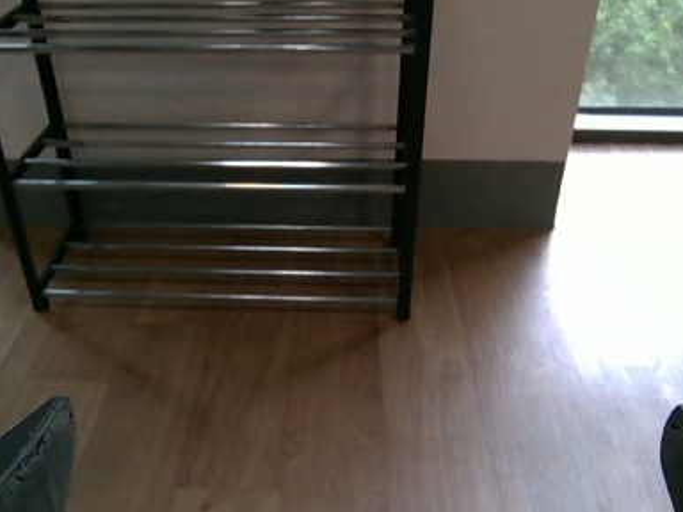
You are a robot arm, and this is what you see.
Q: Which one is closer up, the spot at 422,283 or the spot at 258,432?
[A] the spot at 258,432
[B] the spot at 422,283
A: A
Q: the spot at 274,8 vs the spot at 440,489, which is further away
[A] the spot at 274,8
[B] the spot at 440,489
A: A
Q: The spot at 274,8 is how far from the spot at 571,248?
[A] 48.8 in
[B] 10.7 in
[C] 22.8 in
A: C
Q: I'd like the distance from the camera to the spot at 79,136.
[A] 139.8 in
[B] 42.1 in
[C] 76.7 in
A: B
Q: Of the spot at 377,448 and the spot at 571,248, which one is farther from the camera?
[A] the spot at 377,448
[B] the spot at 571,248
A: B
